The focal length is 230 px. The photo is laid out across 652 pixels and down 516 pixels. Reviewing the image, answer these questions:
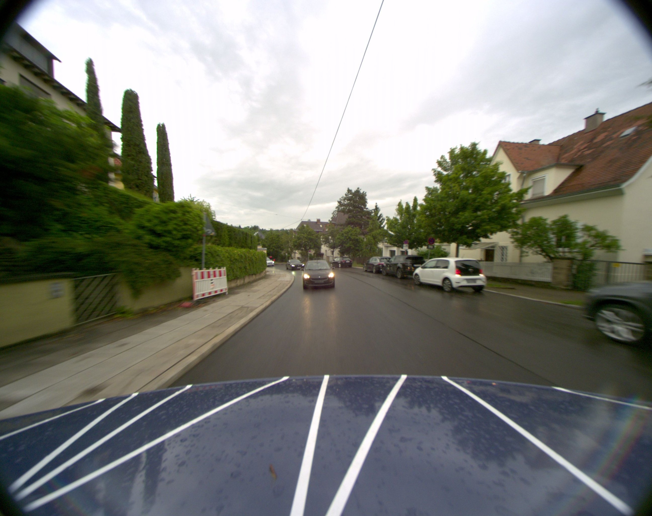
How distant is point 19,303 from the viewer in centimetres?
367

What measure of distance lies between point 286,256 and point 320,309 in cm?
5855

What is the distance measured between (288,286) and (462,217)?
10.1m

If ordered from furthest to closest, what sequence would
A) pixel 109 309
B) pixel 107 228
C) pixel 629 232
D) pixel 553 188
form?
pixel 553 188
pixel 629 232
pixel 107 228
pixel 109 309

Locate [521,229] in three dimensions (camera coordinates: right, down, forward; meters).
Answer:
(10.95, -1.74, 12.93)

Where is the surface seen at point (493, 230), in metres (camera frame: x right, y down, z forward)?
(8.55, -1.53, 11.80)

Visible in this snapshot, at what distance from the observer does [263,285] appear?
43.8ft

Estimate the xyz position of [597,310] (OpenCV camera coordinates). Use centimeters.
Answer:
(494, 90, 419)

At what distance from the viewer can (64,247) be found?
6120 mm

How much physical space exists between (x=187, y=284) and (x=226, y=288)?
245 centimetres

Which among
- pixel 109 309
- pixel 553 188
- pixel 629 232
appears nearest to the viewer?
pixel 109 309

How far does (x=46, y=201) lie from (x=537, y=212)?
21635mm

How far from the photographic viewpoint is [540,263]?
14974mm

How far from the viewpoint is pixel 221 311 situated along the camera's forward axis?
23.1 feet

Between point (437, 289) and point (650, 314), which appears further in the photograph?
point (437, 289)

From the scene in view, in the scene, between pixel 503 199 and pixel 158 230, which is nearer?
pixel 158 230

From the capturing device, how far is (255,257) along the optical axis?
15.1m

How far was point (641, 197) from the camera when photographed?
36.4ft

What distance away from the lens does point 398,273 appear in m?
15.3

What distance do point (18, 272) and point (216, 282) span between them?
4.46 m

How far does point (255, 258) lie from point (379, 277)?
9222mm

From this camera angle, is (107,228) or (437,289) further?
(437,289)

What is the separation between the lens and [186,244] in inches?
267
